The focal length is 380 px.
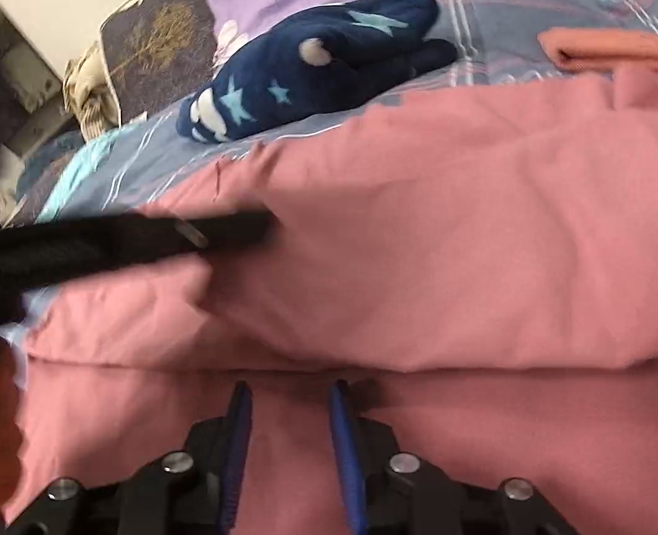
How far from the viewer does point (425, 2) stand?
307 mm

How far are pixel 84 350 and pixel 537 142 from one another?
259 millimetres

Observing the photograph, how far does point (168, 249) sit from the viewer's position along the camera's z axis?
0.114 metres

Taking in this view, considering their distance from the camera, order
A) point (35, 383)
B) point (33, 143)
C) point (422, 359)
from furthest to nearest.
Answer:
point (33, 143)
point (35, 383)
point (422, 359)

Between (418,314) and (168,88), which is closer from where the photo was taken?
(418,314)

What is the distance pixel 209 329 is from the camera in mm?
152

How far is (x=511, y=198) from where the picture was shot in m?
0.123

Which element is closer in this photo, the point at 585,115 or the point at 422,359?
the point at 422,359

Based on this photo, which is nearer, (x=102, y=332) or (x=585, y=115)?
(x=585, y=115)

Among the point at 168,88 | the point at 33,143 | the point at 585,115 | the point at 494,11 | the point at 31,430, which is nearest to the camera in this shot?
the point at 585,115

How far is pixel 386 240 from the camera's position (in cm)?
13.5

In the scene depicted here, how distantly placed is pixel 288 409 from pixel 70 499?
0.074 m

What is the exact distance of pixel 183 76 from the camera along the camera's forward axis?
39.58 inches

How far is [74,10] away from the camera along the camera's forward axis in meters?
1.070

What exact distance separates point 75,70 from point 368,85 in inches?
58.66

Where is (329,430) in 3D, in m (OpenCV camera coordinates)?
(0.001, 0.048, 0.106)

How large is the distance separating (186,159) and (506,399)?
1.577 feet

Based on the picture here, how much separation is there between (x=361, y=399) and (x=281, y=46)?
0.278 m

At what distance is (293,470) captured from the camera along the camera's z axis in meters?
0.099

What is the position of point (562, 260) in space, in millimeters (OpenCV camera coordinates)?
(69, -3, 98)

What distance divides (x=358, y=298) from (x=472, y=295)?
38 millimetres

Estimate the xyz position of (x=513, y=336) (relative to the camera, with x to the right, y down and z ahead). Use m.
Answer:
(0.050, 0.017, 0.094)

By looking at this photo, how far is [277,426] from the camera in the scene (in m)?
0.113
